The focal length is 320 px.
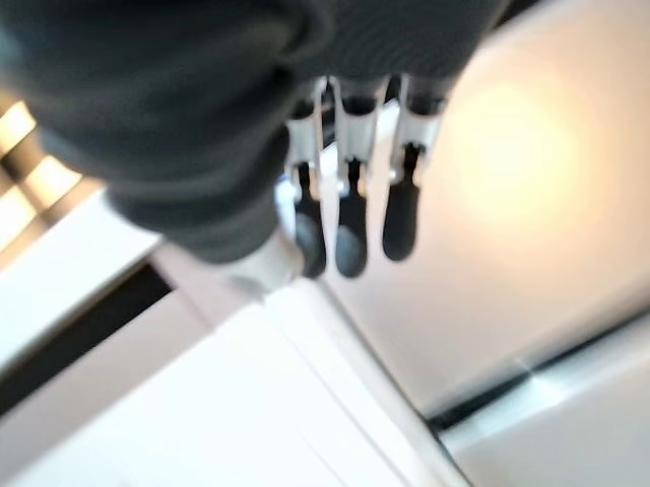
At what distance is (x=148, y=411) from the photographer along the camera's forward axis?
0.22m

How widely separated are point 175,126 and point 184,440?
23.6cm

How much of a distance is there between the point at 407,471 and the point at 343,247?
0.19 metres

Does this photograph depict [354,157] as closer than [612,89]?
Yes

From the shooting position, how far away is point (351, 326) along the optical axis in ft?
0.83

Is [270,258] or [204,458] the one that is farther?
[204,458]

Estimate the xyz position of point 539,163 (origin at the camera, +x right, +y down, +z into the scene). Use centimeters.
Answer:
(16.2, -6.7, 22.7)

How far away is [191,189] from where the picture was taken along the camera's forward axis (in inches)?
2.51

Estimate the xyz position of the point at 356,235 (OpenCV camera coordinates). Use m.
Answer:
(0.019, -0.009, 0.129)

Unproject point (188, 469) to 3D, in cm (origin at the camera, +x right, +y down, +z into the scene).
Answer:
(-8.5, 14.8, 22.7)

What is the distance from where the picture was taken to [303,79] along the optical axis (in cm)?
6.0

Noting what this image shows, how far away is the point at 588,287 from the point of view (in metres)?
0.24

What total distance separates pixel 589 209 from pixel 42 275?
1.221 ft

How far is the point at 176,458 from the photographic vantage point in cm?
22.6

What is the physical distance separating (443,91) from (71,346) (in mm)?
255

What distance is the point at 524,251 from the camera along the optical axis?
238mm

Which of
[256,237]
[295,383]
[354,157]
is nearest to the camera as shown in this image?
[256,237]

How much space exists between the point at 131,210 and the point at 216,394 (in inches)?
7.15

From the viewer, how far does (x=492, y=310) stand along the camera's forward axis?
0.25 meters

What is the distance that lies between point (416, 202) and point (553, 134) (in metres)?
0.18

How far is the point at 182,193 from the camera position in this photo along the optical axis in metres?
0.07

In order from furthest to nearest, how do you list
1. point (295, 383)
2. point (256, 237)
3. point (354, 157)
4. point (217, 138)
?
point (295, 383) → point (354, 157) → point (256, 237) → point (217, 138)

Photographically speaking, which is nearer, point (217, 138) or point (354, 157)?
point (217, 138)
